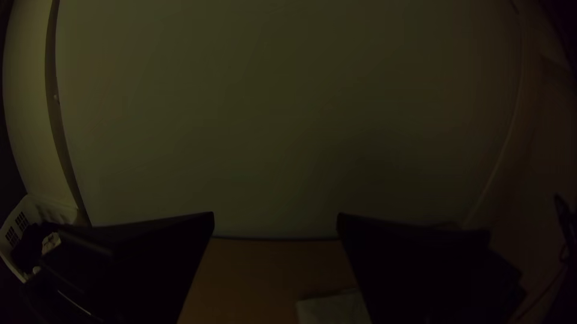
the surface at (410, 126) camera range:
47.6 centimeters.
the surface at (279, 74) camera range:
39.2 centimeters.
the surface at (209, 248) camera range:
54.6 centimeters.
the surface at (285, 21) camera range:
33.8 centimeters.
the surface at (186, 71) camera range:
36.7 centimeters.
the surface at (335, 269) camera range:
51.1 centimeters.
